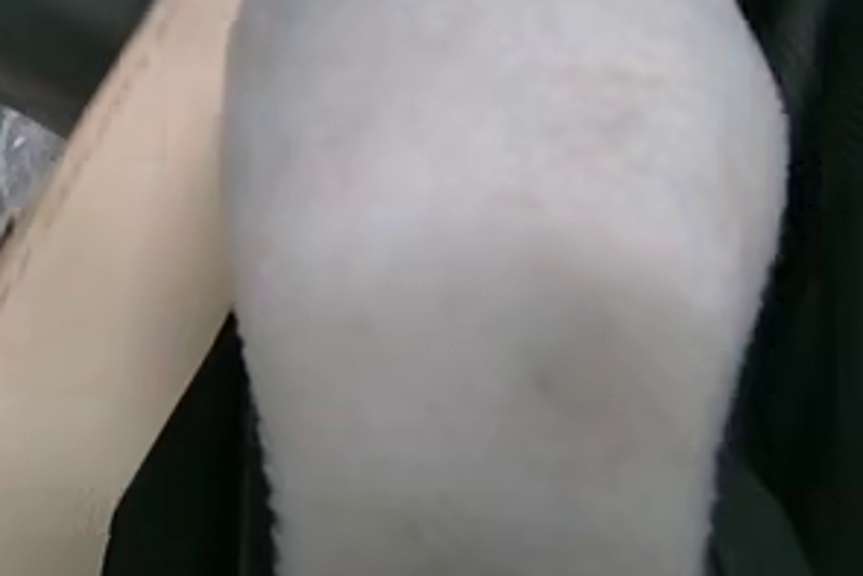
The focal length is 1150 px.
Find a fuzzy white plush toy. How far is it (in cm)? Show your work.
Position in the image: (498, 337)
Endpoints: (247, 356), (744, 356)
Apparent span = 744 - 247 = 497 px
Real span: about 2.6 cm
Distance from the camera = focal length * real span / apparent span = 1150 * 2.6 / 497 = 6.0 cm
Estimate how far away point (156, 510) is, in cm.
6.8
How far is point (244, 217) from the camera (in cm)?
6.5
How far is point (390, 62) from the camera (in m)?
0.062
